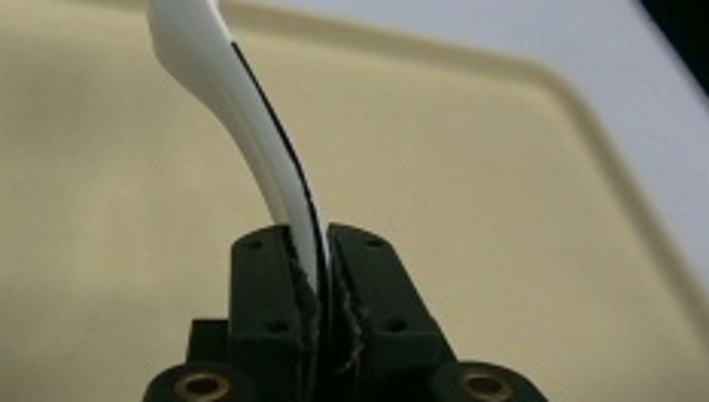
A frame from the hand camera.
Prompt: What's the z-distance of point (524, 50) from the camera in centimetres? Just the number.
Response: 42.4

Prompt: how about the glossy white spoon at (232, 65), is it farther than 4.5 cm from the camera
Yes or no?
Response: yes

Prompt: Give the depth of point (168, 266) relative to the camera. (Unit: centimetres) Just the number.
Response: 19.4

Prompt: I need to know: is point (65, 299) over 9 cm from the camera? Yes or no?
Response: yes

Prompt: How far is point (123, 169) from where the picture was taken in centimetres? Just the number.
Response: 20.4

